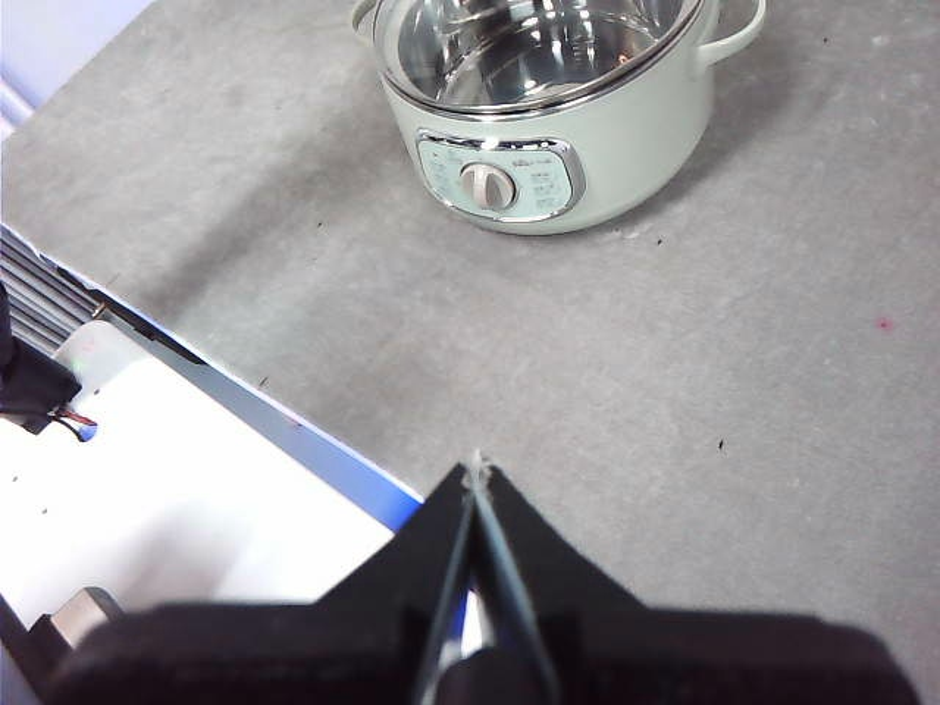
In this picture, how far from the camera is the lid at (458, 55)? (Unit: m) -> It's 0.523 m away.
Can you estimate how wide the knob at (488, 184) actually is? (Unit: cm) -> roughly 2.7 cm
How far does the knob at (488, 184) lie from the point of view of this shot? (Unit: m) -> Its depth is about 0.440 m.
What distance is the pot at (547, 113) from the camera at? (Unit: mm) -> About 403 mm from the camera.
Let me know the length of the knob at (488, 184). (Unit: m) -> I'd guess 0.039 m.
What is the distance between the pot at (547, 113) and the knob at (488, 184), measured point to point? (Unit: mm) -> I get 61 mm.
